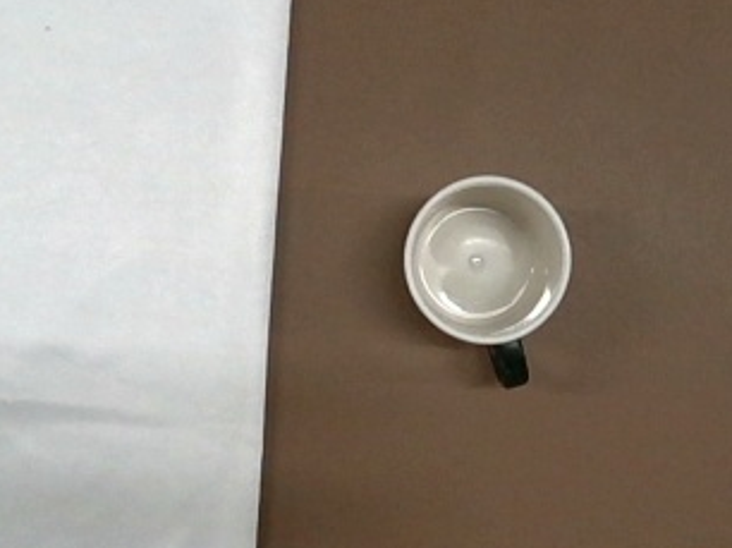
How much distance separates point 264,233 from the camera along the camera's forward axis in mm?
614

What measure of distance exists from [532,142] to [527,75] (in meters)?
0.043

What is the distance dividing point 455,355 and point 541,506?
0.380ft

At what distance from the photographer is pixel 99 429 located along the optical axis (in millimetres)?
619

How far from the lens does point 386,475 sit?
0.609 meters

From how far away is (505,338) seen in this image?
1.856 feet

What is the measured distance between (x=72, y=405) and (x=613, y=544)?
37.2 cm

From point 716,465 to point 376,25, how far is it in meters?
0.365

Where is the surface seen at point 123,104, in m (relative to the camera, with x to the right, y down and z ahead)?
(-0.158, -0.110, 0.619)

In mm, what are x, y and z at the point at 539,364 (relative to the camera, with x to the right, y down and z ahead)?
(114, 60, 604)

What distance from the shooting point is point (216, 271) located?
0.615 metres

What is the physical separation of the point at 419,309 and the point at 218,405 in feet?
0.496

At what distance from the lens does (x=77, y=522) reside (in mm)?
619

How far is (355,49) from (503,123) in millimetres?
107

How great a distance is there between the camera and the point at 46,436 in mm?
620

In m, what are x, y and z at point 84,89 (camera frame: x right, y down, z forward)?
(-0.183, -0.119, 0.620)

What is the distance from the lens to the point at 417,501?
60.7cm

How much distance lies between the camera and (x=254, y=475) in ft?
2.010
